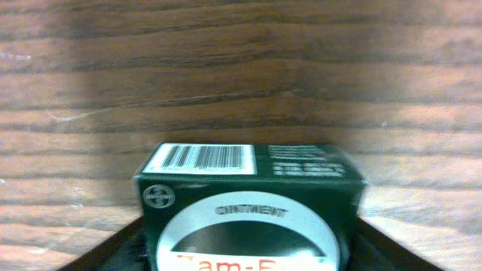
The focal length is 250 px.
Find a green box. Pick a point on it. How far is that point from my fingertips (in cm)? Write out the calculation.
Where the fingertips would meet: at (240, 222), depth ≈ 9.5 cm
Green box: at (250, 205), depth ≈ 6.7 cm
Ahead = object depth − fingertip depth = 6.7 − 9.5 = -2.8 cm
Right of the fingertips ≈ 0.3 cm
Down from the fingertips ≈ -1.5 cm
Total distance = √(ahead² + right² + down²) = √((-2.8)² + 0.3² + (-1.5)²) = 3.2 cm
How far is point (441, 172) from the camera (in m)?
0.097
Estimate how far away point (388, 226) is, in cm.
10.7
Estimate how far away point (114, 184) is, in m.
0.100
